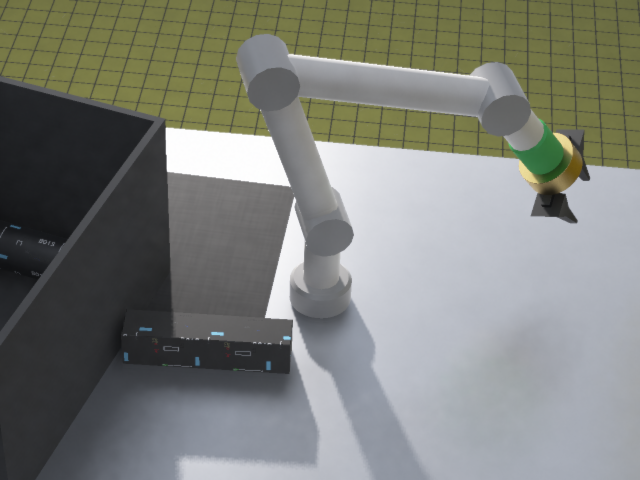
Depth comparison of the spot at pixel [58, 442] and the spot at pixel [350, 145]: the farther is the spot at pixel [350, 145].
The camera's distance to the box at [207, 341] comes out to 173 centimetres.
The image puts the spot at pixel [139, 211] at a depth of 173 centimetres.
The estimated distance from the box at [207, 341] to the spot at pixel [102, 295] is 13 centimetres.
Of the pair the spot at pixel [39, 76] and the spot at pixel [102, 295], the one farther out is the spot at pixel [39, 76].
